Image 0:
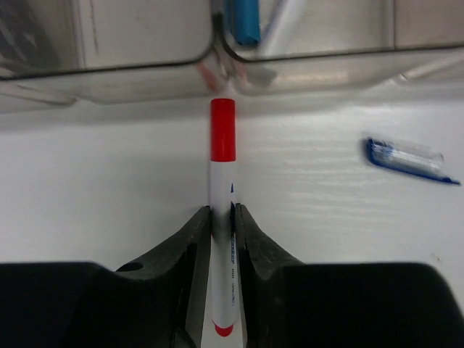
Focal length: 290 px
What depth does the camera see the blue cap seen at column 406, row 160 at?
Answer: About 14.0 cm
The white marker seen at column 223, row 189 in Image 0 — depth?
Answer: About 14.3 cm
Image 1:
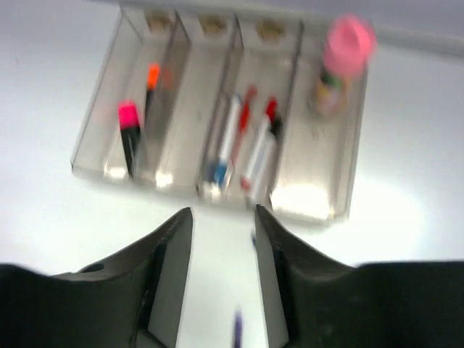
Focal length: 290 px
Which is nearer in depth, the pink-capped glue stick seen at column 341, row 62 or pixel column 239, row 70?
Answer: The pink-capped glue stick seen at column 341, row 62
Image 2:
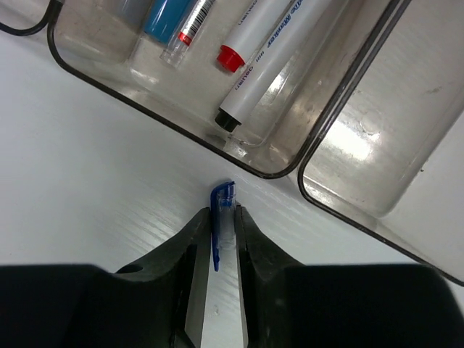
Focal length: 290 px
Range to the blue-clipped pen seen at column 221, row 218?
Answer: About 14.9 cm
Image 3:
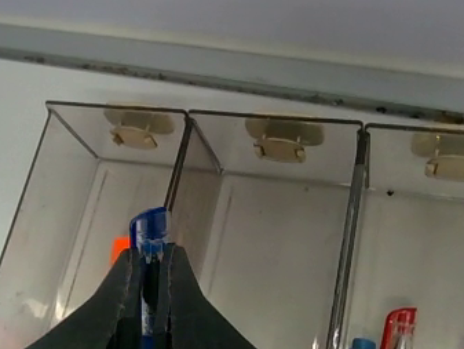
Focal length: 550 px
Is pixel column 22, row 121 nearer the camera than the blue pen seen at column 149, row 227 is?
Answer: No
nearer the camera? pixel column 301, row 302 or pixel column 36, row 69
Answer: Pixel column 301, row 302
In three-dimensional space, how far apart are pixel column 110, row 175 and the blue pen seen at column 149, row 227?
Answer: About 19.9 cm
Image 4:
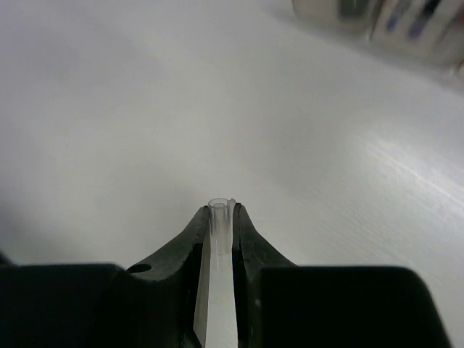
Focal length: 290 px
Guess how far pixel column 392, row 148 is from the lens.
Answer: About 25.5 cm
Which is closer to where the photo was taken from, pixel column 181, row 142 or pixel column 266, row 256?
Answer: Pixel column 266, row 256
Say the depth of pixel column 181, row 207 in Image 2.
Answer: About 15.1 cm
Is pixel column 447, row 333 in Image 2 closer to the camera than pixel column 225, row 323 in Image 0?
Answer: Yes
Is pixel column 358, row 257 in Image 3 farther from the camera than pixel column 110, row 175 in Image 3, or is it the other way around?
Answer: Pixel column 110, row 175 in Image 3
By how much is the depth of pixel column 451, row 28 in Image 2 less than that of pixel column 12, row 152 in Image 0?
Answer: 2.1 cm
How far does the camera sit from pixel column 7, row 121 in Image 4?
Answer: About 37.6 cm
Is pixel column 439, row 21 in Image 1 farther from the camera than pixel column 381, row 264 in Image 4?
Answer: Yes
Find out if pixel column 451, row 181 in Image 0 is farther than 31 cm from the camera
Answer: No
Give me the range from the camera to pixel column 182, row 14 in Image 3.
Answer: About 34.5 cm
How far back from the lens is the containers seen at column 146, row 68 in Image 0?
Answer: About 8.9 cm
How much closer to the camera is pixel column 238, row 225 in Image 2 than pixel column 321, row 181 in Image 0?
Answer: 2.9 cm
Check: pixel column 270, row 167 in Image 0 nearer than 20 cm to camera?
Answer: Yes
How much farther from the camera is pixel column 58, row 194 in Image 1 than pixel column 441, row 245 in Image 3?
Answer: 11.3 cm
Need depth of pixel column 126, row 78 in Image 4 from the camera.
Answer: About 33.2 cm
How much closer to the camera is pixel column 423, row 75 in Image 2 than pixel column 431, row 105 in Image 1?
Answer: 21.6 cm
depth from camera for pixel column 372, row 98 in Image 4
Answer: About 26.3 cm
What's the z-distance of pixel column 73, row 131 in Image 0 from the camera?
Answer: About 15.0 cm
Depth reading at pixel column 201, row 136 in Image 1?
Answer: About 38.0 cm
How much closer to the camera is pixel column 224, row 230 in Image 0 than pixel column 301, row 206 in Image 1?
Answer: 19.7 cm
